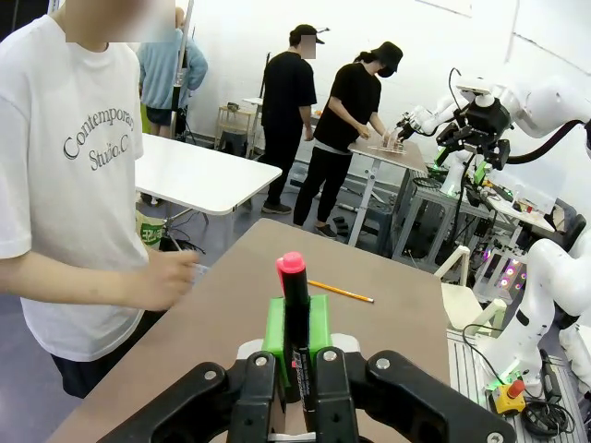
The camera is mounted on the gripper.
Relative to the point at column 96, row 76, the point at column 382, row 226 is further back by 2.33 m.
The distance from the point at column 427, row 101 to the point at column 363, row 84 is 1.87 m.
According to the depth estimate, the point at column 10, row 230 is 0.32 m from the camera.
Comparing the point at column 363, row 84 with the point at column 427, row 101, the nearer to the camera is the point at column 363, row 84.
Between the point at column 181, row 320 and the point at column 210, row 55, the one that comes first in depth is the point at column 181, row 320.
